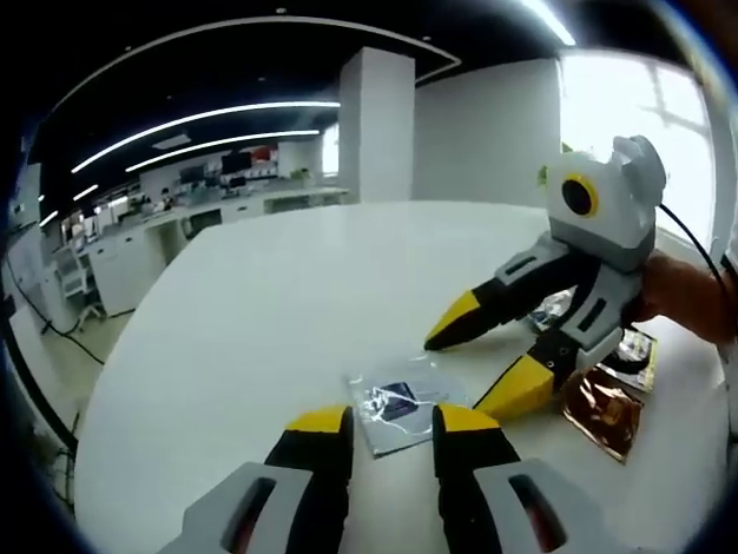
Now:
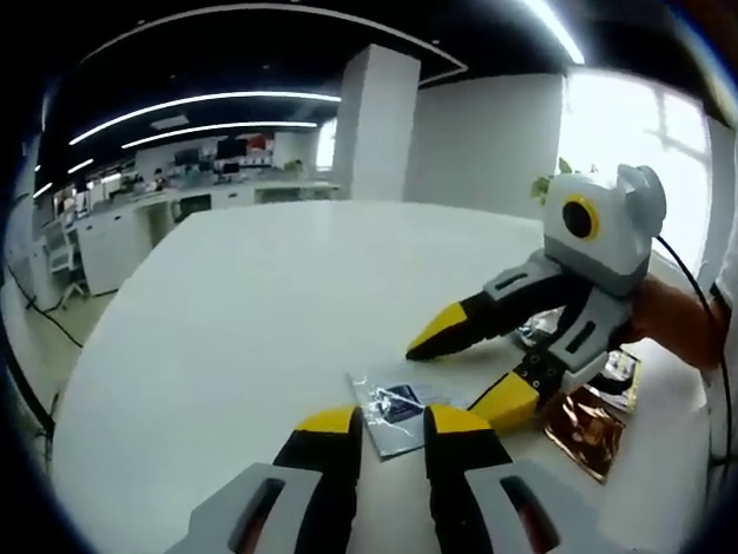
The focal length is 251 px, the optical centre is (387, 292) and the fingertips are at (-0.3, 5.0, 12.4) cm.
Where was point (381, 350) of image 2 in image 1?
[391, 347]
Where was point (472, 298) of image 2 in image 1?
[483, 286]
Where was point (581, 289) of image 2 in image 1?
[590, 268]
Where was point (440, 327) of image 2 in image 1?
[455, 315]
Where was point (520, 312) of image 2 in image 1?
[532, 296]
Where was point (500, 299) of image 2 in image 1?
[511, 284]
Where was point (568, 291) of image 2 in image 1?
[577, 271]
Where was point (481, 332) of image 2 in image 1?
[496, 318]
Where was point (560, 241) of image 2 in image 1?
[563, 220]
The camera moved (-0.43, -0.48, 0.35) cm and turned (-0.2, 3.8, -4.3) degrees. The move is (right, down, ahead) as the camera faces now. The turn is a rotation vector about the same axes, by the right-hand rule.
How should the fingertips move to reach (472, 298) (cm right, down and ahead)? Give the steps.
Match in image 1: (483, 286)
Lens distortion: small
With the camera's turn undone = (483, 286) rotated by (0.2, -3.8, 4.3) degrees = (465, 292)
Disparity in x = 465 - 472 = -7 px, too small to triangulate
Depth by eye ≈ 16.2 cm
Right of the camera ≈ 5.7 cm
Down from the camera ≈ 0.5 cm
From the fingertips = (right, down, depth) - fingertips = (5.7, 0.5, 16.2) - (-0.3, 5.0, 12.4) = (6.0, -4.5, 3.8) cm
Between the fingers? no
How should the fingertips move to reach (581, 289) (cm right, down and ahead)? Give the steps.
Match in image 1: (590, 268)
Lens distortion: too large to triangulate
Depth by eye ≈ 13.6 cm
Right of the camera ≈ 13.5 cm
Down from the camera ≈ -0.2 cm
From the fingertips = (right, down, depth) - fingertips = (13.5, -0.2, 13.6) - (-0.3, 5.0, 12.4) = (13.8, -5.2, 1.2) cm
Between the fingers? no
